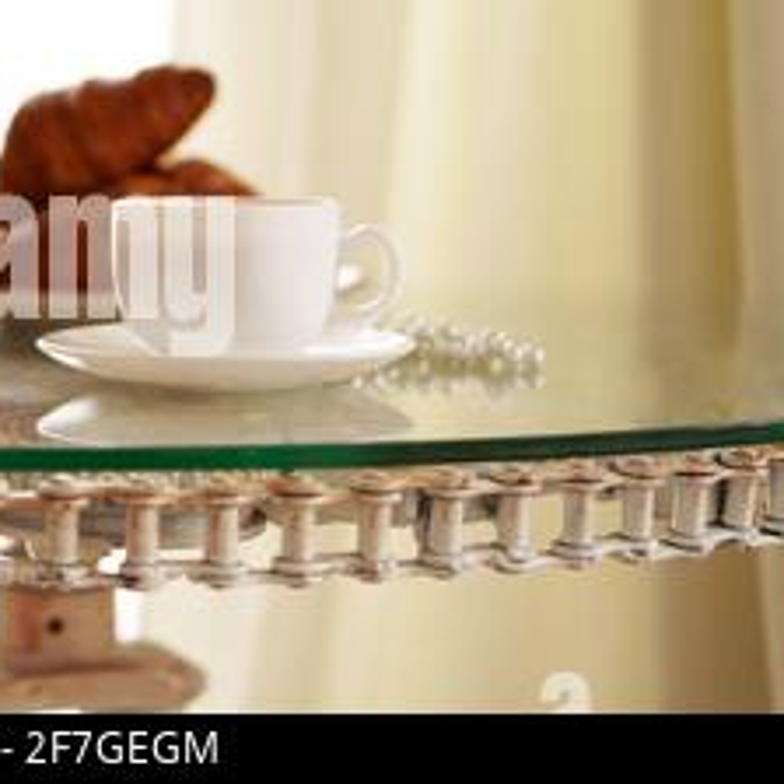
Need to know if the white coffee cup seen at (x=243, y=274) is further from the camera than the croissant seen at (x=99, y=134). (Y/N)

N

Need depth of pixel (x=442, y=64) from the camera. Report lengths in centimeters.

219.8

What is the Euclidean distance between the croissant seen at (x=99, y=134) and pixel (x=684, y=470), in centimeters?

53.6

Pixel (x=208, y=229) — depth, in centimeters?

131.2

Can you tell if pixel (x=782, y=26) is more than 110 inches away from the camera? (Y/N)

N

